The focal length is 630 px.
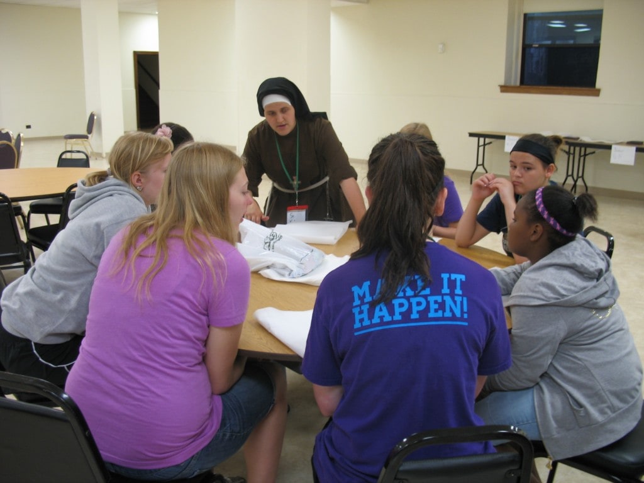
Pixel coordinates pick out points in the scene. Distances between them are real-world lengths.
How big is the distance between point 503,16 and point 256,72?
3543 mm

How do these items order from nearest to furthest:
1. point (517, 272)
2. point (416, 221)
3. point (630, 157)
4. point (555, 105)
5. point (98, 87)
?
point (416, 221) < point (517, 272) < point (630, 157) < point (555, 105) < point (98, 87)

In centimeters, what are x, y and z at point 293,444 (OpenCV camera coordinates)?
(-12, 84, 261)

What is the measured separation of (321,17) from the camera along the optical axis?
8.05 meters

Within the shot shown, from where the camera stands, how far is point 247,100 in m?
8.86

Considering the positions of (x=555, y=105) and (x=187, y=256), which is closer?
(x=187, y=256)

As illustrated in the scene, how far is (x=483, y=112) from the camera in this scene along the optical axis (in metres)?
9.32

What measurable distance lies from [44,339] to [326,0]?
23.2 feet

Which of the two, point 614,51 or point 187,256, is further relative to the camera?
point 614,51

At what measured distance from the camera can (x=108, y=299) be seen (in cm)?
152

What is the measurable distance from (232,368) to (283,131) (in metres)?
1.63

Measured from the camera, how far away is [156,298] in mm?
1495

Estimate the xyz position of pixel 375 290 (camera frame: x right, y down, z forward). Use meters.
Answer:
(0.11, 0.10, 1.28)

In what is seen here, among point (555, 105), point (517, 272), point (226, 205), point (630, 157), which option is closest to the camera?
point (226, 205)

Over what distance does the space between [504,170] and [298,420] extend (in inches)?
289

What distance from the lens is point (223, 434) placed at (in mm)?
1664

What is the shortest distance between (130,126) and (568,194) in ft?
47.1

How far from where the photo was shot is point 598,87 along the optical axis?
816cm

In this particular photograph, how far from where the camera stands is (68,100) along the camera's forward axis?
14234 millimetres

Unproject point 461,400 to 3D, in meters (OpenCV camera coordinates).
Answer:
(0.29, 0.33, 1.31)

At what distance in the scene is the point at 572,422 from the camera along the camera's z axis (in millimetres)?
1670

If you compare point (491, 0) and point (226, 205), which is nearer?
point (226, 205)

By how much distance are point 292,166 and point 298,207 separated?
26 cm
